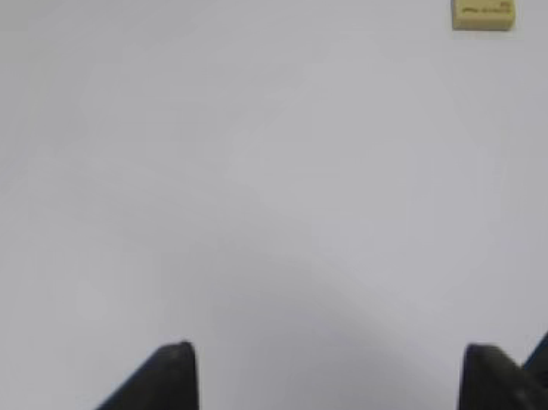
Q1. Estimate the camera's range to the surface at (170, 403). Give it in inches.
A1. 4.0 in

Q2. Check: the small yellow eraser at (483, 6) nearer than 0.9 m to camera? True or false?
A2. True

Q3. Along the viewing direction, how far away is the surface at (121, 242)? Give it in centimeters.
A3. 34.5 cm

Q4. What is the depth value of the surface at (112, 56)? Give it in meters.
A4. 0.379 m

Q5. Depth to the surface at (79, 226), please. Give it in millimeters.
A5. 347 mm

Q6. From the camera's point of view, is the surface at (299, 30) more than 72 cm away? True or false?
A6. False

